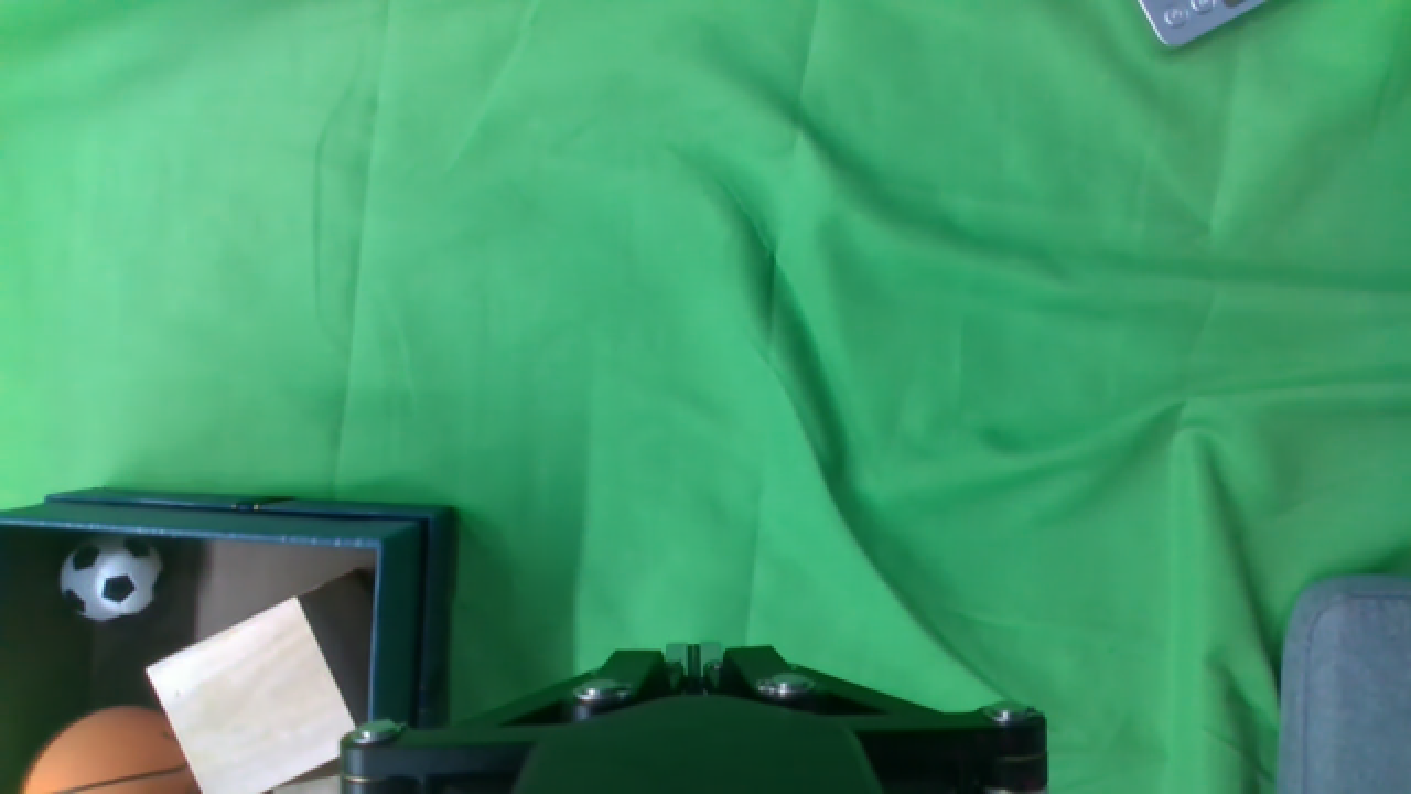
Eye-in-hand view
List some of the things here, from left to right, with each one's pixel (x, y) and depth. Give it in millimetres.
- small soccer ball: [106, 578], 385 mm
- dark green box: [228, 559], 419 mm
- wooden block: [265, 702], 356 mm
- gray fabric case: [1345, 698], 381 mm

